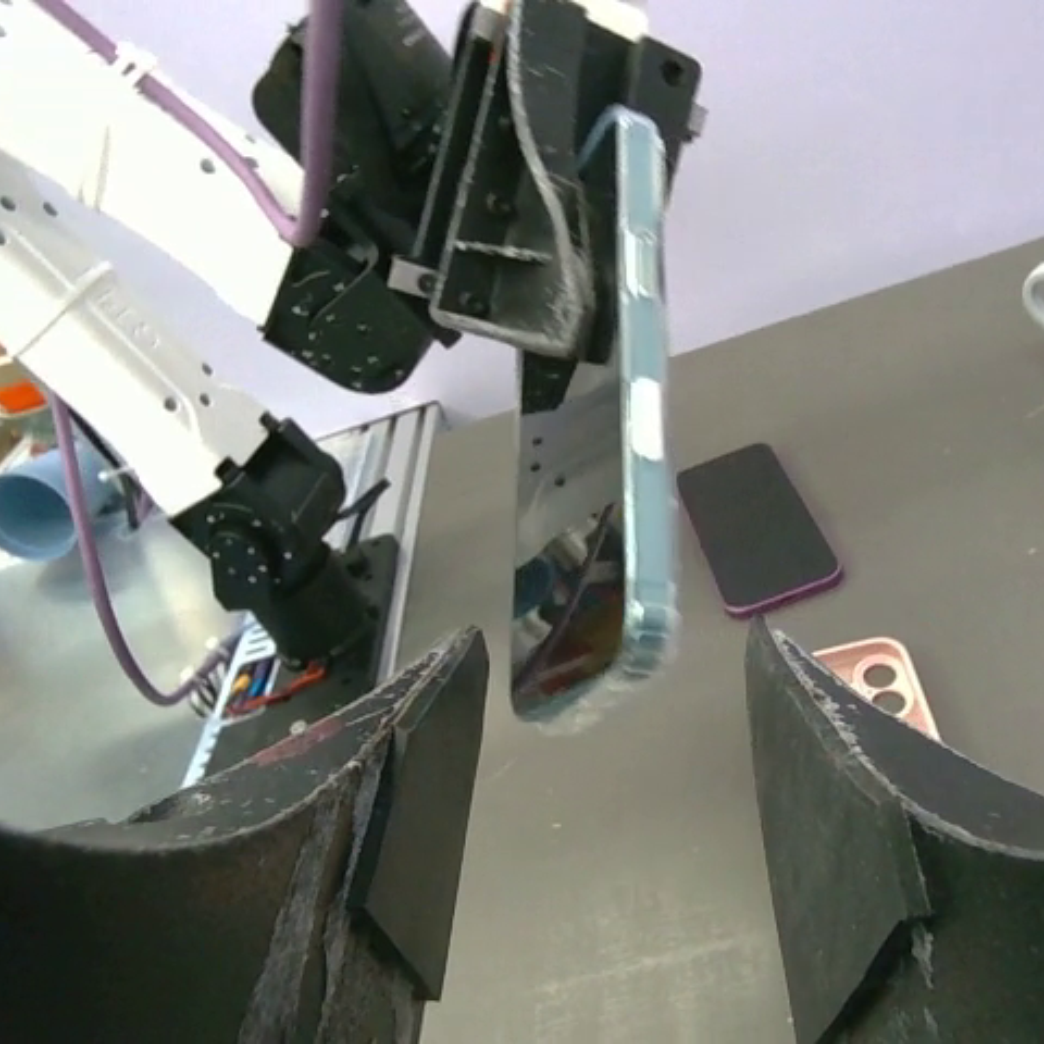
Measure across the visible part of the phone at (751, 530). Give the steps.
Actual size ≈ 6.7 cm
Edges: (704, 550), (805, 509)
Apparent size = √((805 - 704)² + (550 - 509)²) = 109 px
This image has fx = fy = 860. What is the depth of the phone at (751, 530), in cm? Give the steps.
Distance = focal length × actual size / apparent size = 860 × 6.7 / 109 = 52.9 cm
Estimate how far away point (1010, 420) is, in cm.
54.7
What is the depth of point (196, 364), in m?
0.449
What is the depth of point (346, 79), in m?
0.303
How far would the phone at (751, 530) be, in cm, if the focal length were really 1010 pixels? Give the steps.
Distance = focal length × actual size / apparent size = 1010 × 6.7 / 109 = 62.1 cm
